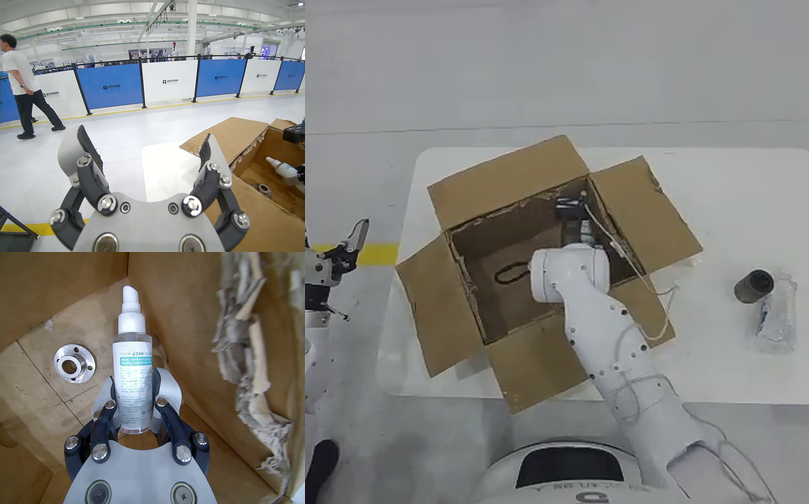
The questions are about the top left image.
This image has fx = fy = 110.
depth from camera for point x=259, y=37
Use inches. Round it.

242 inches

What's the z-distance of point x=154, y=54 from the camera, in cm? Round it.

674 centimeters

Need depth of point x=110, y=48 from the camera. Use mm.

6351 millimeters

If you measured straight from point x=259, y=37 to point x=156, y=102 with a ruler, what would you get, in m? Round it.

8.75 meters

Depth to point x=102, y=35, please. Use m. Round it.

5.95 meters

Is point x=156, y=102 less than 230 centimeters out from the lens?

no

